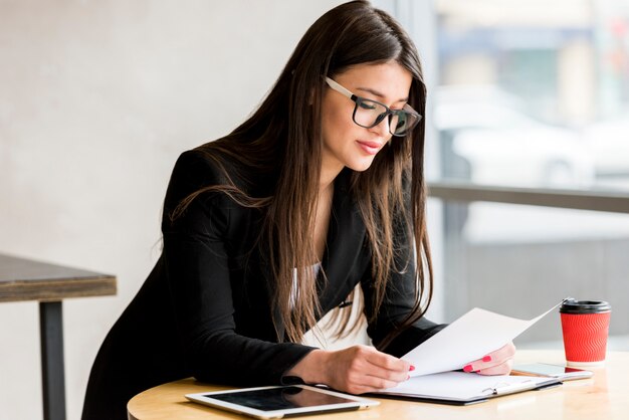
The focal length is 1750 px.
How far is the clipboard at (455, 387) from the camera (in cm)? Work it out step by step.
Edge pixels: (373, 394), (560, 381)
Real size ≈ 32.1 cm
Apparent size = √((560 - 373)² + (394 - 381)²) = 187 px
Depth = focal length · real size / apparent size = 1750 · 32.1 / 187 = 300.4 cm
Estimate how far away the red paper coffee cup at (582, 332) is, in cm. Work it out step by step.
Edge pixels: (584, 300), (584, 366)
Real size ≈ 11.9 cm
Apparent size = 366 - 300 = 66 px
Depth = focal length · real size / apparent size = 1750 · 11.9 / 66 = 315.5 cm
